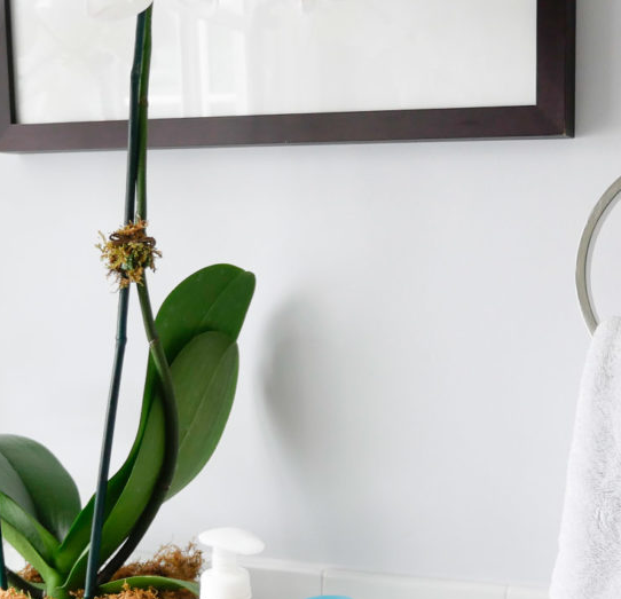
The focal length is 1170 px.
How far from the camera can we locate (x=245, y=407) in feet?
3.49

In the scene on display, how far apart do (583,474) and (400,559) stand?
245 millimetres

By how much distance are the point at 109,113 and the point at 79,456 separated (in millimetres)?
328

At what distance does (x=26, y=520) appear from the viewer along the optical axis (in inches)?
37.5

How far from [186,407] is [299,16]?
1.12 feet

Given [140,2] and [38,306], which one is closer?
[140,2]

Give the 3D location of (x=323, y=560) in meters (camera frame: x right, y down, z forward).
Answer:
(0.01, 0.24, 1.05)

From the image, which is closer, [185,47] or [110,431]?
[110,431]

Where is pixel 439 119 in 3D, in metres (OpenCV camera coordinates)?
(0.10, -0.14, 0.97)

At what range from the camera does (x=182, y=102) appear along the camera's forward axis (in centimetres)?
106

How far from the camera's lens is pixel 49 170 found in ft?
3.70

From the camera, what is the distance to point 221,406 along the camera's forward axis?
1.00 m

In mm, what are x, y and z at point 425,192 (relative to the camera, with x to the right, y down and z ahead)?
(96, -88, 997)

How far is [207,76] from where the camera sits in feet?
3.42

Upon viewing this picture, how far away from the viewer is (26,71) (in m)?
1.11

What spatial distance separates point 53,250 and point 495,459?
1.54 ft

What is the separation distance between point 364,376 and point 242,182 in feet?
0.67

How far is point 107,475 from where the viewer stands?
2.88 ft

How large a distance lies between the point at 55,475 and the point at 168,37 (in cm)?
40

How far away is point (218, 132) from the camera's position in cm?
104

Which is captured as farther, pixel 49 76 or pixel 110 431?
pixel 49 76
